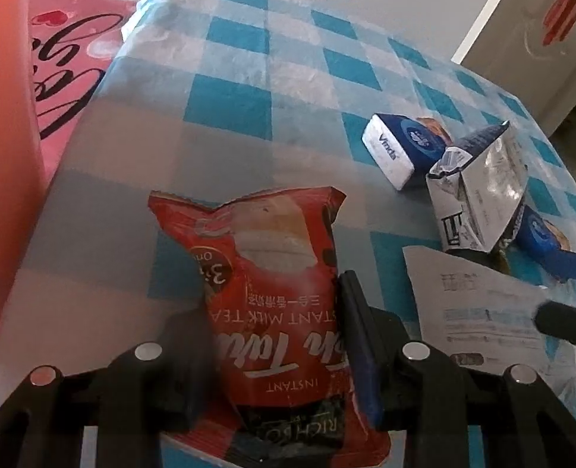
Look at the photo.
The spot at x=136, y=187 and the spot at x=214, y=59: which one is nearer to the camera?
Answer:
The spot at x=136, y=187.
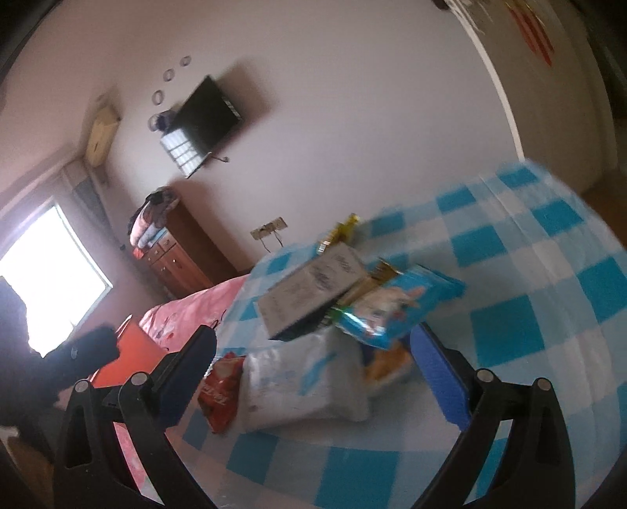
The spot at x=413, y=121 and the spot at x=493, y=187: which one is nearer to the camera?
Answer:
The spot at x=493, y=187.
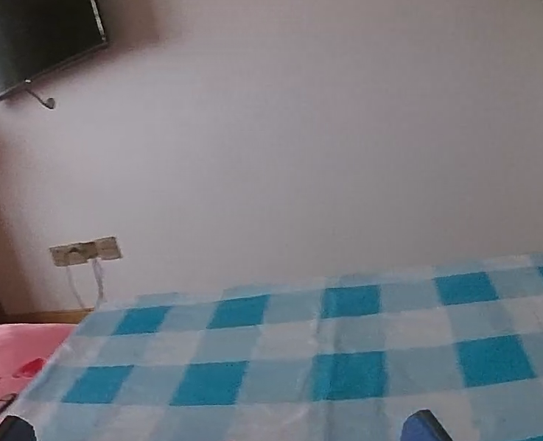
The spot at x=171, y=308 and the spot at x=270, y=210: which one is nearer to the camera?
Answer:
The spot at x=171, y=308.
